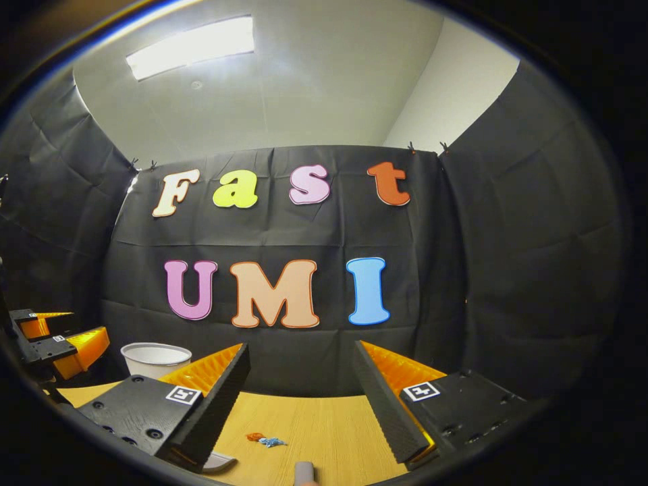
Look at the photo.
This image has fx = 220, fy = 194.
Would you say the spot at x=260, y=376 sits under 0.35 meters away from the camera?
No
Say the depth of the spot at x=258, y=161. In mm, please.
1148 millimeters
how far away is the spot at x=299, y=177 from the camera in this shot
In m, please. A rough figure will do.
1.07 meters
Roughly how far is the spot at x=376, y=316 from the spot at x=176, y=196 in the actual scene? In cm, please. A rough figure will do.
134 centimeters
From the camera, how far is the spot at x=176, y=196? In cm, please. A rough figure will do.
108 centimeters
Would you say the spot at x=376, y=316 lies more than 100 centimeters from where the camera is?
No
